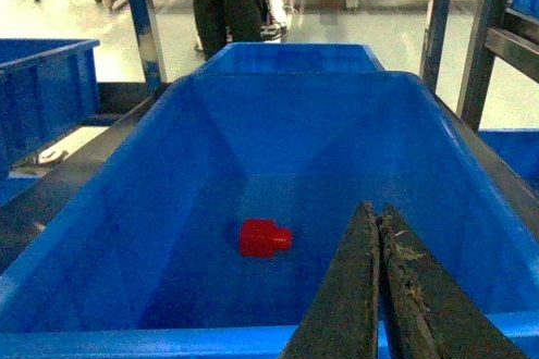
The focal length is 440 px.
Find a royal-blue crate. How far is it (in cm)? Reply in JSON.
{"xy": [244, 57], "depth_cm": 103.8}
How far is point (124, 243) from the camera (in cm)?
37.9
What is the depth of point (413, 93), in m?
0.588
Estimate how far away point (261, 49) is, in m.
1.040
